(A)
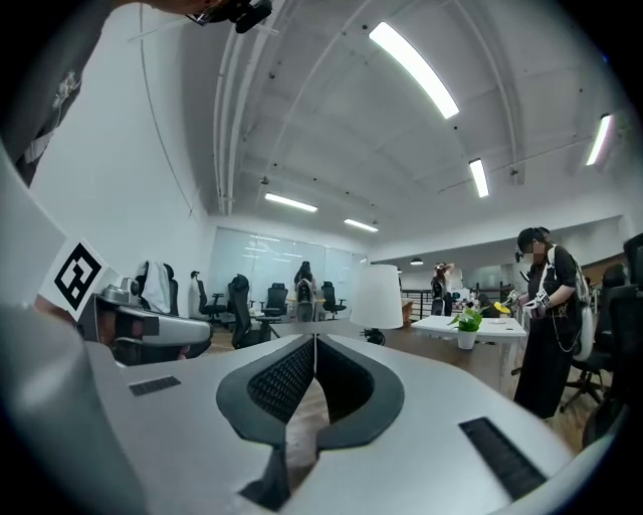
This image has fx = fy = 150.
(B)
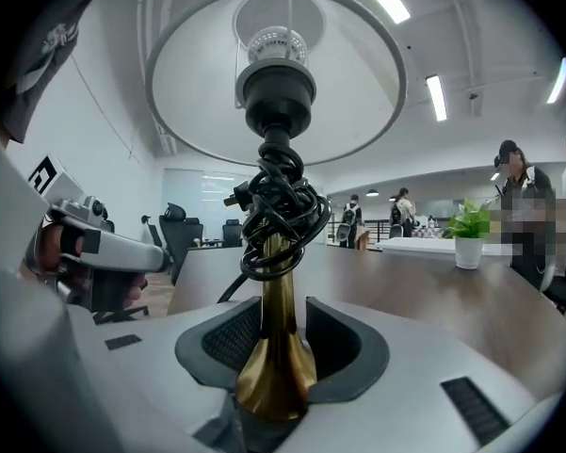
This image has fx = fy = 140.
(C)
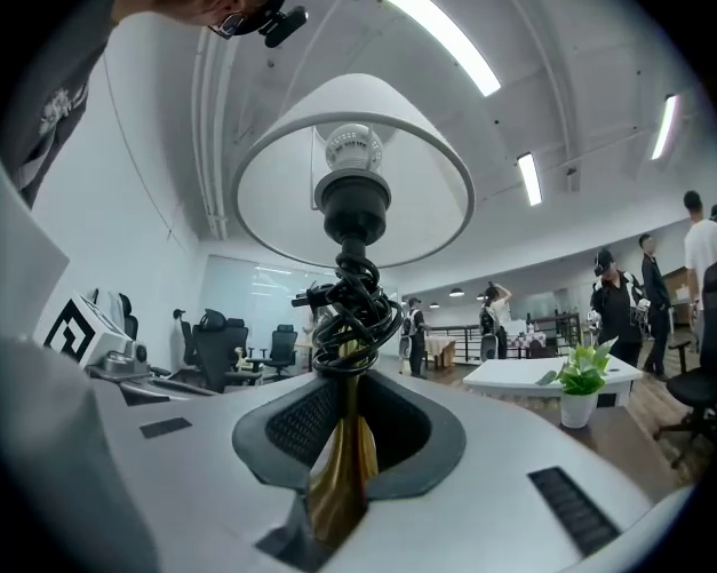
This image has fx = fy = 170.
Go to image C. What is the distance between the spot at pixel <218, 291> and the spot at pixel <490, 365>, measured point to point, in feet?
13.9 feet.

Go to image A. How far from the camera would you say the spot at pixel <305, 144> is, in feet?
8.5 feet.

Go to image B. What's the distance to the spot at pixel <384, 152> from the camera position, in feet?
11.2 feet.

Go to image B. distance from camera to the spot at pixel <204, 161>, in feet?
10.9 feet.

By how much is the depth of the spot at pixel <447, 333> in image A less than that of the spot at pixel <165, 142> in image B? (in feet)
4.6 feet.

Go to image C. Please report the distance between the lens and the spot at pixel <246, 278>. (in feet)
10.8 feet.

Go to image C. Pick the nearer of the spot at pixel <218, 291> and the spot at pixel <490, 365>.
The spot at pixel <490, 365>.

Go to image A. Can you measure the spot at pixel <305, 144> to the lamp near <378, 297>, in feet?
10.6 feet.

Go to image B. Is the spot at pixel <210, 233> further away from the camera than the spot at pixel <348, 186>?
Nope.

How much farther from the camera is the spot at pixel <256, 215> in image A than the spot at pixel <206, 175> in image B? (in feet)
1.9 feet.

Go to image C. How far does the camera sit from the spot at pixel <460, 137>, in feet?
6.1 feet.

